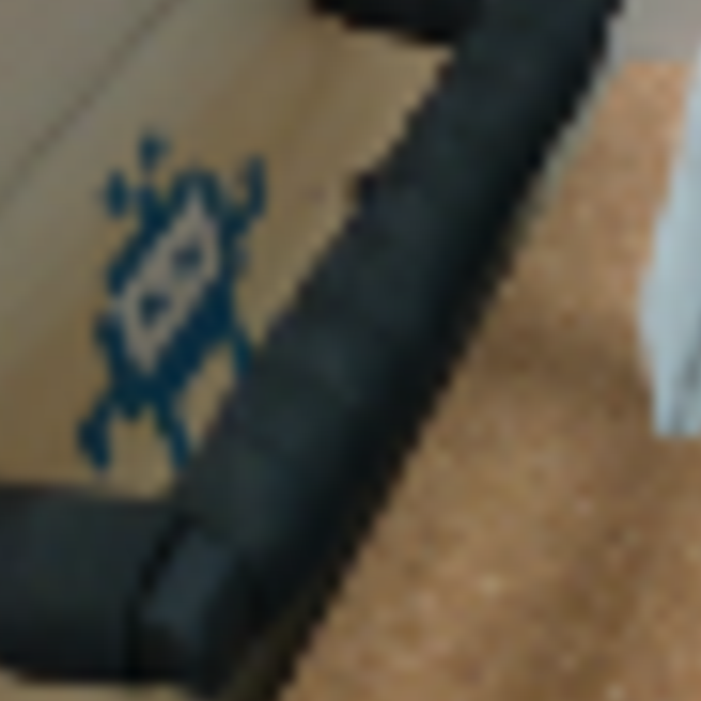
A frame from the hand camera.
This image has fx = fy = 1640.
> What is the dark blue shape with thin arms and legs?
It looks like a printed cartoon character with a pale face panel, a bit like a little robot or monster.
> Say the depth of the spot at pixel 646,132. In m, please.
approx. 0.563 metres
> The spot at pixel 521,23: how much farther than the point located at 319,334, in m?
approx. 0.059 metres
> How far does the spot at pixel 132,568 lie from the point of view of this shot, in m?
approx. 0.267 metres
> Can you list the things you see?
I see thick black bars or tubing, a tan panel with a dark blue cartoon figure, a speckled brown surface, and part of a pale blue-white object.
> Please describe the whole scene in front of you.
A thick black bar runs diagonally across the view and meets another black piece at the lower left. To its left is a tan panel with a dark blue cartoon figure on it, and to its right is a speckled brown surface with a pale blue-white object at the edge. The picture is quite blurry, so fine details are hard to make out.
> Camera-to-spot at pixel 506,646 range, in m?
approx. 0.428 metres
